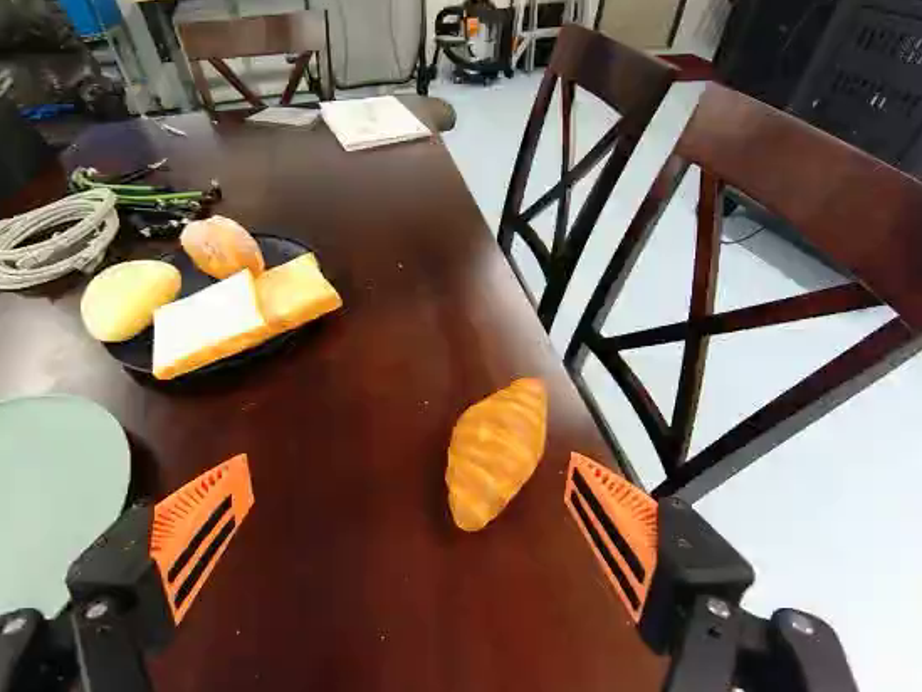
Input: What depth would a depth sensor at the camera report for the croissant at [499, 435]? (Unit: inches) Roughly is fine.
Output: 11
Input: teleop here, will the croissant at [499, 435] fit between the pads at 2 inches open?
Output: nope
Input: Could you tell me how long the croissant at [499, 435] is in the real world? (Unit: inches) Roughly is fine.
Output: 4
